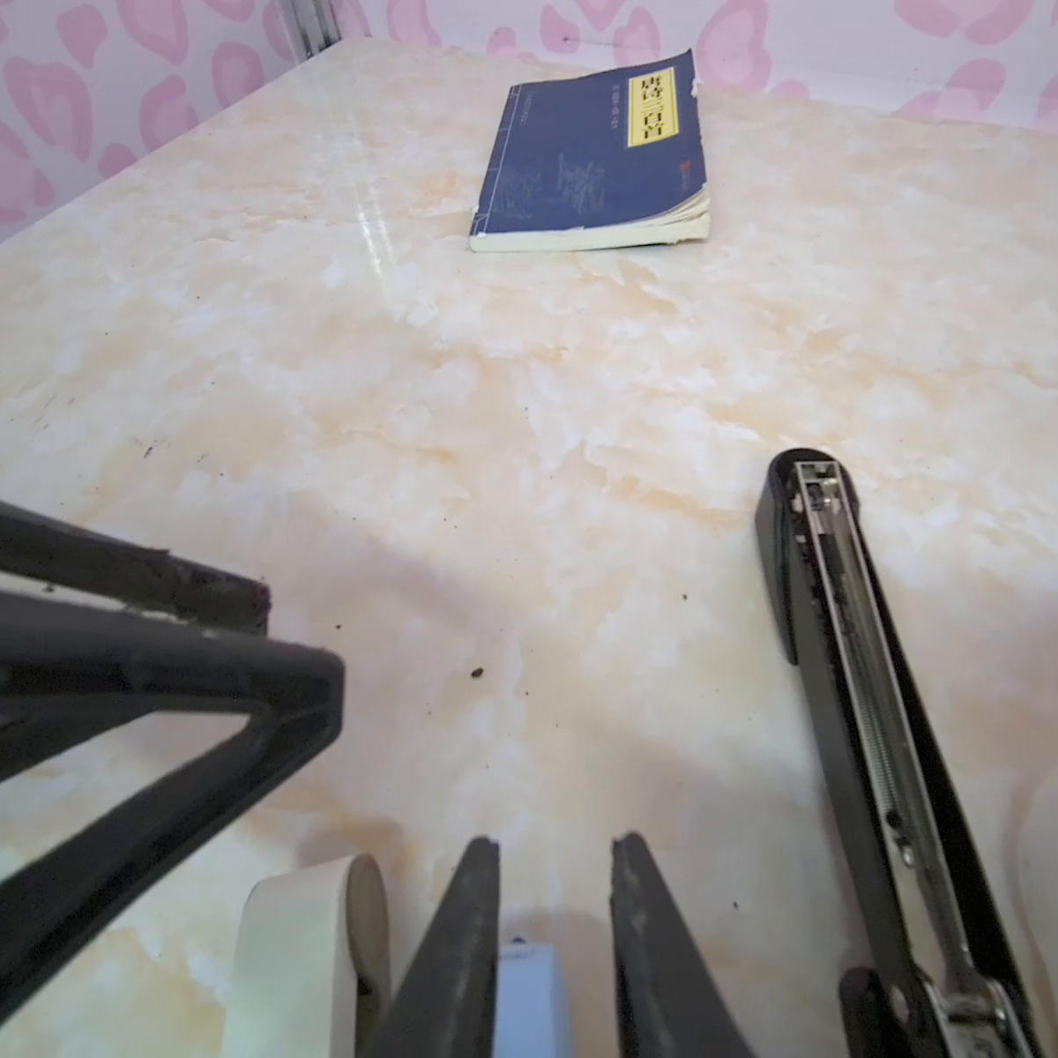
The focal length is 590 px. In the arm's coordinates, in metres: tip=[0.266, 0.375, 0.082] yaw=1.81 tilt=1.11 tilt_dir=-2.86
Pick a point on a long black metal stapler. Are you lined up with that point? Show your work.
Long black metal stapler: pixel (935, 1001)
Where the gripper would land if lowered straight down: (570, 920)
Gap right in the picture ≈ 0.074 m
Gap up in the picture ≈ -0.017 m
Picture right, in the arm's axes = (cos(yaw), sin(yaw)) = (cos(1.81), sin(1.81)) = (-0.237, 0.972)
Picture up, in the arm's axes = (-sin(yaw), cos(yaw)) = (-0.972, -0.237)
Move = gap right × picture right + gap up × picture up = 0.074 × (-0.237, 0.972) + (-0.017) × (-0.972, -0.237) = (-0.001, 0.076) m
Goal = tip + move = (0.266, 0.375) + (-0.001, 0.076) = (0.265, 0.451) m
Distance to move = √((-0.001)² + 0.076²) = 0.076 m
Lined up (within 0.02 m)? 0.076 ≥ 0.02, so no
